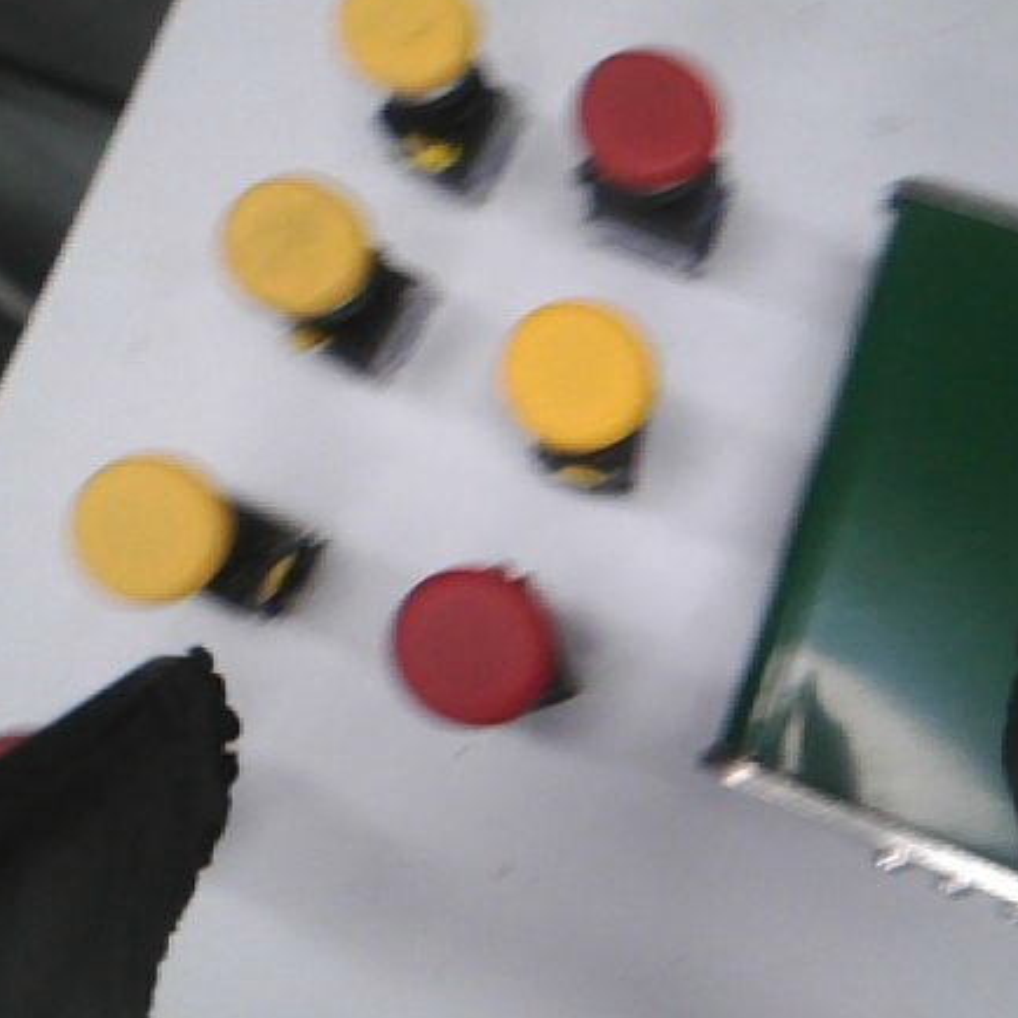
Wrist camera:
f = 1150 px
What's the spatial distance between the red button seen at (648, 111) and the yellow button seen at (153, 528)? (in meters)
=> Approximately 0.16 meters.
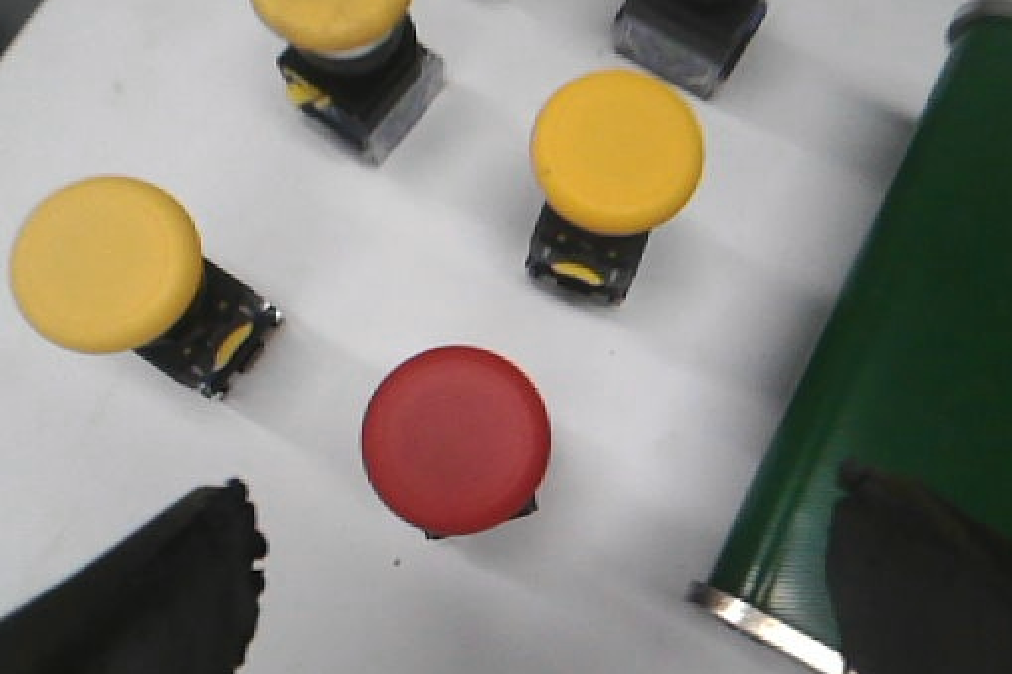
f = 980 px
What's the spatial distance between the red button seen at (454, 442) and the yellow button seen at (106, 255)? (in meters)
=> Approximately 0.08 meters.
